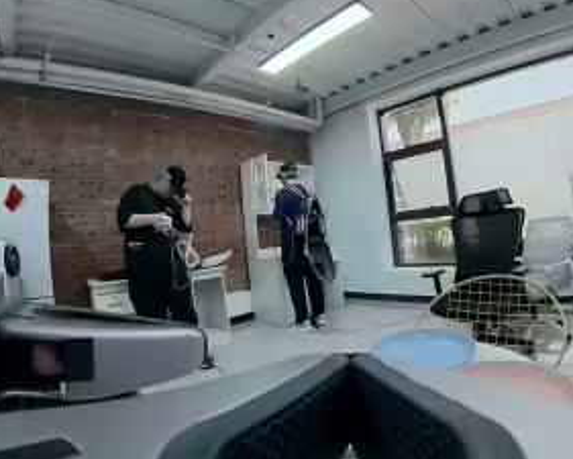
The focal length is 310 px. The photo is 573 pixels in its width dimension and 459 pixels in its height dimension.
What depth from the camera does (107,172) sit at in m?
2.913

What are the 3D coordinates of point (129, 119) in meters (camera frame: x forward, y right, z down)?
(3.037, -1.662, -1.098)

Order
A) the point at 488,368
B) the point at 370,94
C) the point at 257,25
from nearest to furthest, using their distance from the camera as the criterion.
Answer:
the point at 488,368, the point at 257,25, the point at 370,94

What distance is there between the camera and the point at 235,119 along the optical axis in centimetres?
382.1

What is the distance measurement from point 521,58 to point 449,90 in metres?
0.948

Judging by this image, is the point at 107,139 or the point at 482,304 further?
the point at 107,139

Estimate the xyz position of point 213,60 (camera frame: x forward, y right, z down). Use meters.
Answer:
(2.899, -0.794, -1.680)

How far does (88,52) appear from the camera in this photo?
8.532ft

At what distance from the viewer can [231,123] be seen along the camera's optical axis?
3.776m

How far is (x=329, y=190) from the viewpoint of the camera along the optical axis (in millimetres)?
4426

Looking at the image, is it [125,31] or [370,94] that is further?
[370,94]

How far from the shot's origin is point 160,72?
10.430ft

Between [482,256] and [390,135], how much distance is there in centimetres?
249.2

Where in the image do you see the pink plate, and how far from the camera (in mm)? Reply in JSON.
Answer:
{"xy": [525, 382], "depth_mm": 417}

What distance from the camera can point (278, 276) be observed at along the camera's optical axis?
11.012 ft

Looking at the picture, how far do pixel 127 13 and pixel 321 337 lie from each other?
3.263 metres

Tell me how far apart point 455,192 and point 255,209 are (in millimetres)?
2344

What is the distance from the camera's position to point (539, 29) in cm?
195.8
